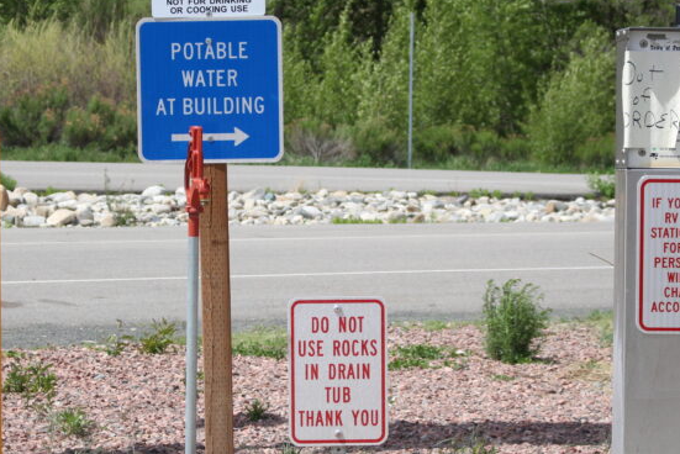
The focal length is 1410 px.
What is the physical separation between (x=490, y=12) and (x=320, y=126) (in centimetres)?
801

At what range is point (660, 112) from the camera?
4899mm

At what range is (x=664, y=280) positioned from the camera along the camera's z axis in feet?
16.1

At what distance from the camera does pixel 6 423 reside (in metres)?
6.73

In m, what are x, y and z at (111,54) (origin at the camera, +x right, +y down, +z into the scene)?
(-5.58, -4.20, 34.21)

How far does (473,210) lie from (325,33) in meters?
21.7

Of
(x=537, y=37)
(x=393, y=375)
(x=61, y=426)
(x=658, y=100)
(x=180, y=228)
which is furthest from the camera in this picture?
(x=537, y=37)

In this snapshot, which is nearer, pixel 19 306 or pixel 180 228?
pixel 19 306

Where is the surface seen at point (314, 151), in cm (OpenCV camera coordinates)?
(-55, -160, 2965)

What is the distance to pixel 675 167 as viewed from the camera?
4.91 m

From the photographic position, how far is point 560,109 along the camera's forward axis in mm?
29170

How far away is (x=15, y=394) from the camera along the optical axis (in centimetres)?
738

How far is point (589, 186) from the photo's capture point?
897 inches

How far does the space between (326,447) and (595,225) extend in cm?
1208

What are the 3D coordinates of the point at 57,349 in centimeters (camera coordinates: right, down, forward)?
(-175, 76, 870)

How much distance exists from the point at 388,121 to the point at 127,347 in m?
22.1

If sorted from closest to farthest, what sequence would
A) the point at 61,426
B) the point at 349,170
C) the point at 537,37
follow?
the point at 61,426 < the point at 349,170 < the point at 537,37

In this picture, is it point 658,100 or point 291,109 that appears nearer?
point 658,100

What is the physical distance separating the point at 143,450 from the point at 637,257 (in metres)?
2.53

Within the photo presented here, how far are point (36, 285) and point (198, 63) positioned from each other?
23.3 ft

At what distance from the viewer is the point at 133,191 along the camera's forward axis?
21.5 metres

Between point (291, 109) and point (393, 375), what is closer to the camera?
point (393, 375)

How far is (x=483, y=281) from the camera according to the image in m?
12.5
